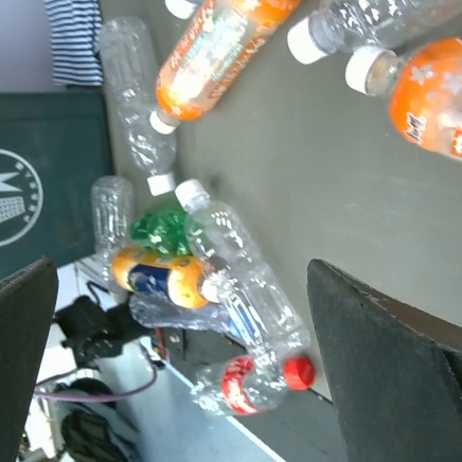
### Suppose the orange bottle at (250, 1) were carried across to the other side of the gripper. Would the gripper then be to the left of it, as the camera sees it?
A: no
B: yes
A

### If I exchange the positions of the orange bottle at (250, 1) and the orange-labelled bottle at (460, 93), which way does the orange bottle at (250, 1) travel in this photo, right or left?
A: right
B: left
A

